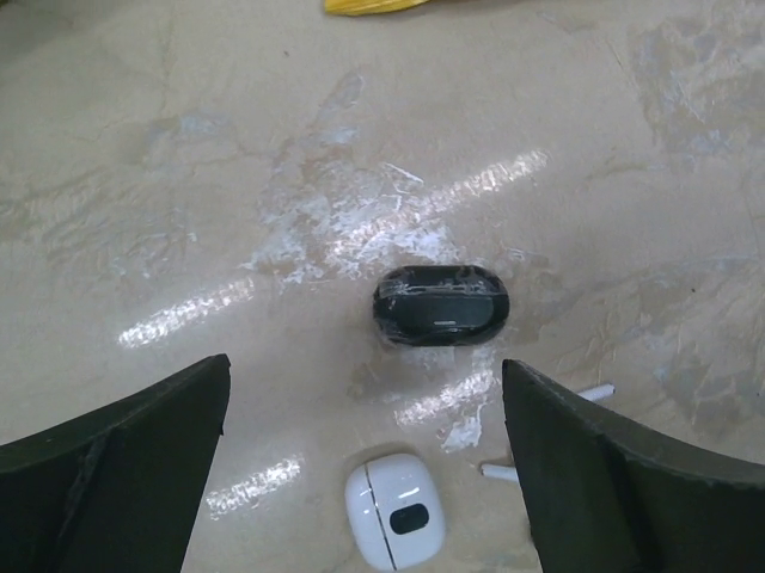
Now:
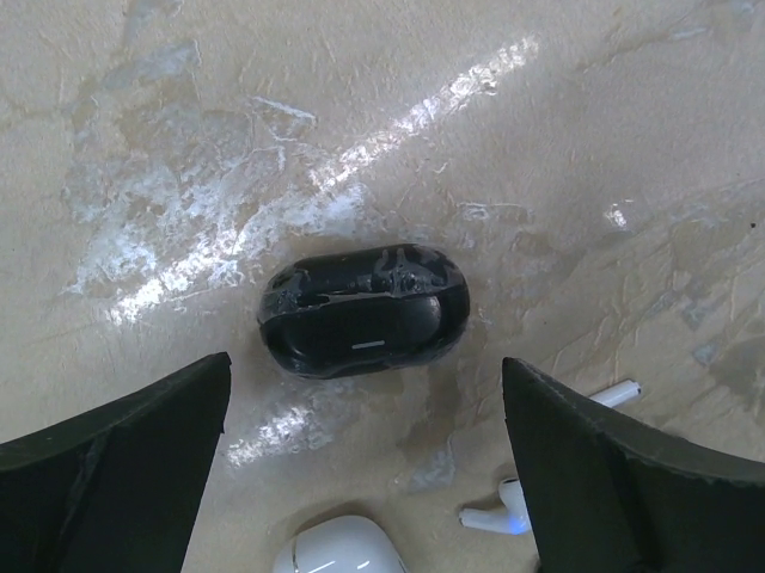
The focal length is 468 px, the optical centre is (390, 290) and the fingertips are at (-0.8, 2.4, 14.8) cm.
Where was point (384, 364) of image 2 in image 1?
[451, 339]
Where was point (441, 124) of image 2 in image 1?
[501, 198]
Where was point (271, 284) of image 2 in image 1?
[387, 277]
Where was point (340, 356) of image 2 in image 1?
[425, 328]
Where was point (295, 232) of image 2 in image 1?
[399, 250]
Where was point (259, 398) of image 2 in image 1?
[356, 359]
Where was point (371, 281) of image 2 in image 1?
[452, 282]
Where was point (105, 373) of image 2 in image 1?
[254, 325]
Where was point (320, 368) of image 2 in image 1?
[411, 334]
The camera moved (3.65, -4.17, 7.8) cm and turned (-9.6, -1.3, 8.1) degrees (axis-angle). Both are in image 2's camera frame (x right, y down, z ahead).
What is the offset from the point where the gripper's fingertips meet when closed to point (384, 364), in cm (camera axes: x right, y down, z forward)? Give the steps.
Match in image 1: (451, 339)
Lens distortion: small
Without the rotation = (451, 339) rotated by (9.6, 1.3, -8.1) degrees = (462, 251)
Shift in y = 251 - 364 = -113 px
Pixels from centre = 251 - 290 = -39 px
Depth = (focal length * move down - pixels from centre * move ahead) / shift = (468 * (-4.17) - (-39) * 7.8) / (-113) = (-1951.56 - (-304.2)) / (-113) = -1647.36 / (-113) = 14.6 cm
Right of the camera = (x - centre x) * depth / focal length = (384 - 390) * 14.6 / 468 = -0.2 cm
Down from the camera = (y - centre y) * depth / focal length = (364 - 290) * 14.6 / 468 = 2.3 cm
Offset = (right, down, depth) - fingertips = (-0.2, 2.3, 14.6) - (-0.8, 2.4, 14.8) = (0.6, -0.1, -0.2) cm
Between the fingers? yes
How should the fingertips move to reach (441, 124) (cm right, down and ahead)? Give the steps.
Match in image 1: (501, 198)
Lens distortion: small
Without the rotation = (501, 198) rotated by (9.6, 1.3, -8.1) degrees = (498, 96)
Shift in x = 498 - 441 = 57 px
Pixels from centre = 498 - 390 = 108 px
Depth = (focal length * move right - pixels from centre * move ahead) / shift = (468 * 3.65 - 108 * 7.8) / 57 = (1708.2 - 842.4) / 57 = 865.8 / 57 = 15.2 cm
Right of the camera = (x - centre x) * depth / focal length = (441 - 390) * 15.2 / 468 = 1.7 cm
Down from the camera = (y - centre y) * depth / focal length = (124 - 290) * 15.2 / 468 = -5.4 cm
Offset = (right, down, depth) - fingertips = (1.7, -5.4, 15.2) - (-0.8, 2.4, 14.8) = (2.5, -7.8, 0.4) cm
Between the fingers? no
